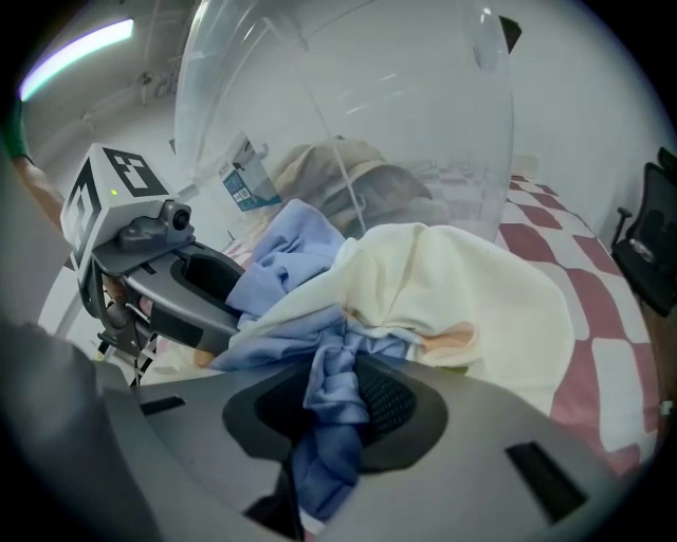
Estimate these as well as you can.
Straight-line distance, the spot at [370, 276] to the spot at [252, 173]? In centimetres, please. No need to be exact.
21cm

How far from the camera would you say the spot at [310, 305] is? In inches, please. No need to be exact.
4in

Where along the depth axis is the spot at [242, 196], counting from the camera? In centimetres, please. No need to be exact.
24cm

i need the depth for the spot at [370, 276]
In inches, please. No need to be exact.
4in

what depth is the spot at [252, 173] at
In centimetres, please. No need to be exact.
18cm

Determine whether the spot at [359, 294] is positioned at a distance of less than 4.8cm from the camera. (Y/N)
N

